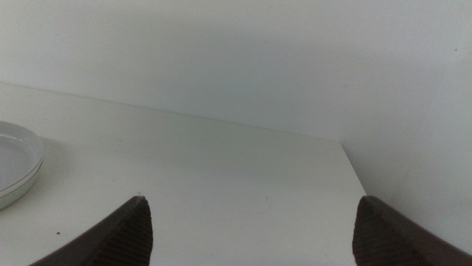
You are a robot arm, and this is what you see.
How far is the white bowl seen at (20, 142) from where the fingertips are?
About 17.5 in.
